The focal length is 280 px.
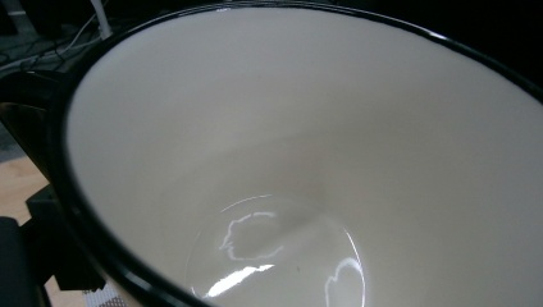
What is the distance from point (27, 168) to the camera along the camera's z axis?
0.259 m

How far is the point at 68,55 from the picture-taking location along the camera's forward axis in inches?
60.28

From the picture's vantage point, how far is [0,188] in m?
0.243

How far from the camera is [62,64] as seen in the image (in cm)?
147.1

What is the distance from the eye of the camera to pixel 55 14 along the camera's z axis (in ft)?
5.200

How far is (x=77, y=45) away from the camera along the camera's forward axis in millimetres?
1606

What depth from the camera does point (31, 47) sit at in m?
1.531
